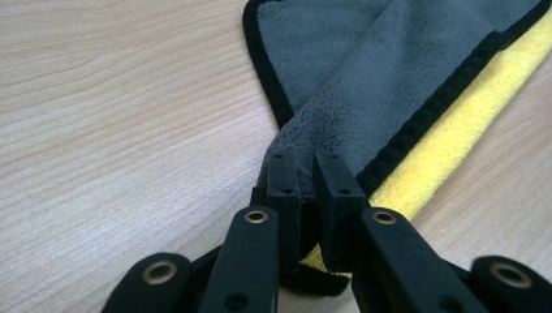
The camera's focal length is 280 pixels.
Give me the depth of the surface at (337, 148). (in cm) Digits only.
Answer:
12.5
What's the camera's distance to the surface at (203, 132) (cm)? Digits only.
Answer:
14.3
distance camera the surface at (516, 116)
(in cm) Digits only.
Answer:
18.1
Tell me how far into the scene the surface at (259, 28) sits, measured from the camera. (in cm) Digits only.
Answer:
18.9
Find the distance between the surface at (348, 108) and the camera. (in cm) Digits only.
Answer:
13.7
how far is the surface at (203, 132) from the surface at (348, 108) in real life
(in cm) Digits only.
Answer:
7.3
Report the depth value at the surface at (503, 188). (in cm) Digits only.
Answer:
15.1
